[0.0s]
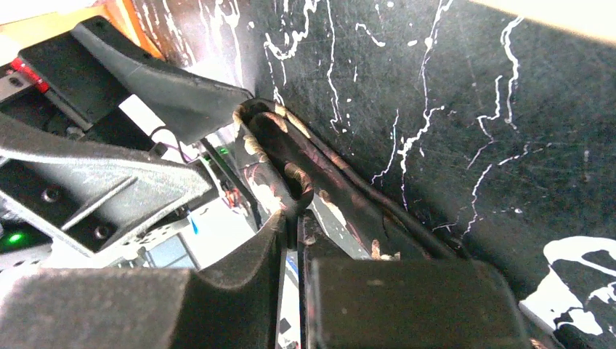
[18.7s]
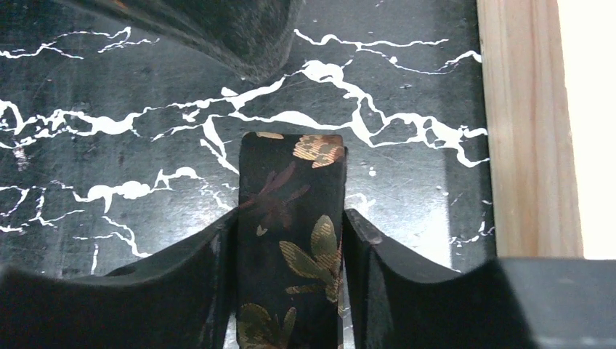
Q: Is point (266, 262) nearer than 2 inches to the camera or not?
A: No.
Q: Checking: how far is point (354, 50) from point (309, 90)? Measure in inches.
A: 1.3 inches.
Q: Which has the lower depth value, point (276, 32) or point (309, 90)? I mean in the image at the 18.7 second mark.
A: Point (276, 32).
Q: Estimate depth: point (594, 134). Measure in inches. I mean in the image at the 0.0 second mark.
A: 2.5 inches.
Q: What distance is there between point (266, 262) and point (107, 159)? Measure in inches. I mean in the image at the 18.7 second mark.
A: 4.0 inches.
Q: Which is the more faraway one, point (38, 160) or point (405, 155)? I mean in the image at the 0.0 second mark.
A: Point (38, 160).
